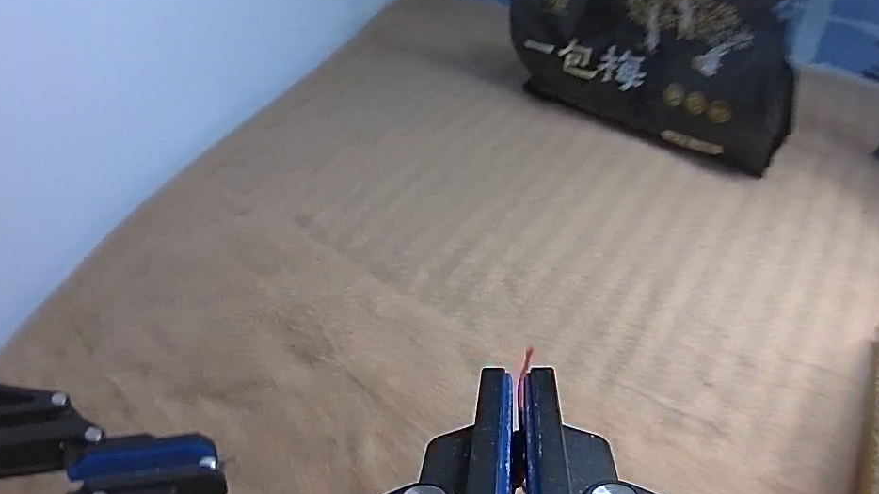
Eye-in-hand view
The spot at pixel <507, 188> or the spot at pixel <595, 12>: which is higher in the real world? The spot at pixel <595, 12>
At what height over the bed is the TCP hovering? Roughly 152mm
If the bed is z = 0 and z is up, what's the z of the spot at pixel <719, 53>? Roughly 83mm
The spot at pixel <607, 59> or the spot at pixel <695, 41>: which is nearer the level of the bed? The spot at pixel <607, 59>
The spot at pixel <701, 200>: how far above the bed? Roughly 0mm
